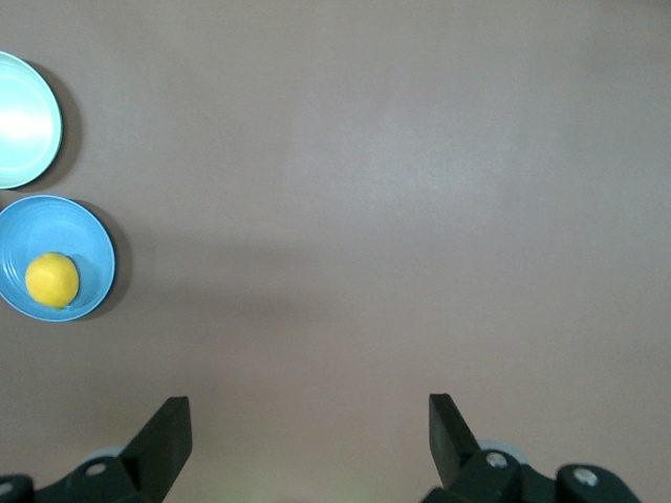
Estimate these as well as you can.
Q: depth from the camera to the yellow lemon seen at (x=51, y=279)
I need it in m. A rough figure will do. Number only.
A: 0.60
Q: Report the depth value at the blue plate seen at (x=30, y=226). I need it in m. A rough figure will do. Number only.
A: 0.64
